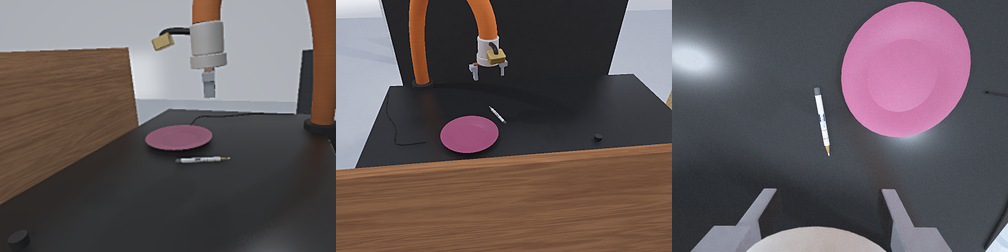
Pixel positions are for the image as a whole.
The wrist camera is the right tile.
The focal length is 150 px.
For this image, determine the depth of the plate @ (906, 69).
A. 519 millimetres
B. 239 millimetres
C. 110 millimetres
B.

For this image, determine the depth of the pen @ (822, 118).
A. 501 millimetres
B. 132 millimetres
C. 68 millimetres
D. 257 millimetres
D.

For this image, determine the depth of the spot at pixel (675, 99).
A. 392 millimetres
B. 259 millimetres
B.

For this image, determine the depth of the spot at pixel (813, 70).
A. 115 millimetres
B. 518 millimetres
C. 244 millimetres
C.

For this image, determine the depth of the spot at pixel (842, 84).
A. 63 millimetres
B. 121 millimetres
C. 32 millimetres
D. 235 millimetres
D.

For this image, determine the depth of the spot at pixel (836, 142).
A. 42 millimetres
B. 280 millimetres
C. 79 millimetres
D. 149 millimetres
B.

